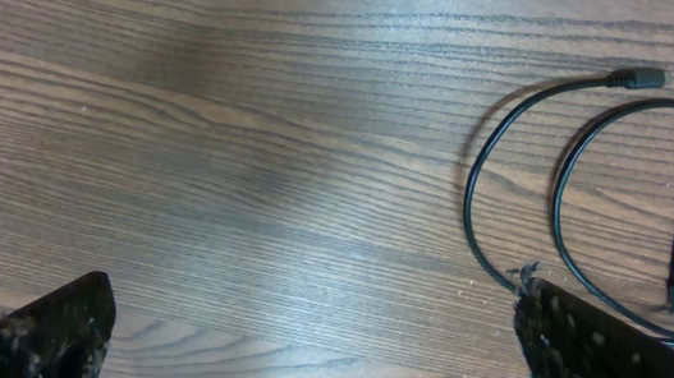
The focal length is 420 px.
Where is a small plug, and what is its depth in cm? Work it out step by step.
Pixel: (640, 77)
Opposite edges: (606, 78), (665, 78)
Size in pixels = 665 - 606 = 59 px
Actual size ≈ 3.4 cm
Depth = focal length × actual size / size in pixels = 420 × 3.4 / 59 = 24.2 cm
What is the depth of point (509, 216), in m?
0.272
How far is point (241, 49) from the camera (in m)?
0.241
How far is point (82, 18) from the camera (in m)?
0.235
